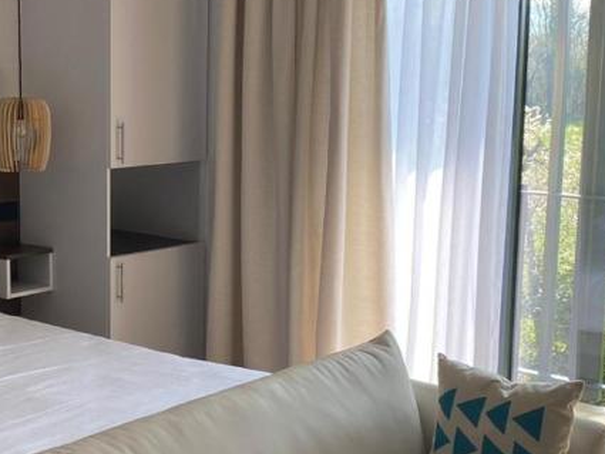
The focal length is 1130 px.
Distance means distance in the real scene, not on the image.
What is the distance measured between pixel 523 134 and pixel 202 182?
4.75ft

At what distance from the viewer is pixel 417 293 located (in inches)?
172

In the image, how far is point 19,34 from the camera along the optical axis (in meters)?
4.73

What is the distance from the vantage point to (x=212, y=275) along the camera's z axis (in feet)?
15.6

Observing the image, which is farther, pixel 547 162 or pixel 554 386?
pixel 547 162

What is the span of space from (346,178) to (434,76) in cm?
50

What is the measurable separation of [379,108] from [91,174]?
1.19 meters

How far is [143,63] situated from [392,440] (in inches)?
88.2

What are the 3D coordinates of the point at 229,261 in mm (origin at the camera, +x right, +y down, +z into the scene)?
(-307, 143, 4744)

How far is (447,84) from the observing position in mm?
4284

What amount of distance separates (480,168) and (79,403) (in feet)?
5.85

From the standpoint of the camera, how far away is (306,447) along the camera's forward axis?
2.71m

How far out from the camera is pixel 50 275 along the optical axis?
4745mm

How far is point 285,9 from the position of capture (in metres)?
4.50

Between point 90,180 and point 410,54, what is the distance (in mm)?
1370

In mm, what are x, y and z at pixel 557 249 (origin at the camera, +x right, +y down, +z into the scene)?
(911, 83, 4277)

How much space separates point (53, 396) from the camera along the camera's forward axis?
10.7 ft

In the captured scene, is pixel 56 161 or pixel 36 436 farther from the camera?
pixel 56 161

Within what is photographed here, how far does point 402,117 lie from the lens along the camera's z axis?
438cm

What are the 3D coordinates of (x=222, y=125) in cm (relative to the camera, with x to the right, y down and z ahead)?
(-33, -42, 469)
